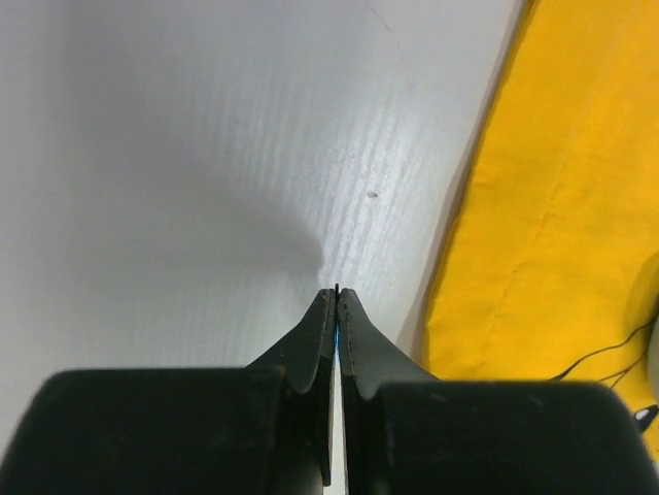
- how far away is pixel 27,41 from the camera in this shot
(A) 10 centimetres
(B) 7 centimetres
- A
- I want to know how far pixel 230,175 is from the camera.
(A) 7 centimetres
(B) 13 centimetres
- B
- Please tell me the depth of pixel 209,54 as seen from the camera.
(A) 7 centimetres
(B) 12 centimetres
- B
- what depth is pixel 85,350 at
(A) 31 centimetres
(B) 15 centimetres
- B
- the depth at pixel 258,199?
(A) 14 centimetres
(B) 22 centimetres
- A
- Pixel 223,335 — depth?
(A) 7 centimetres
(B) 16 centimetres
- B
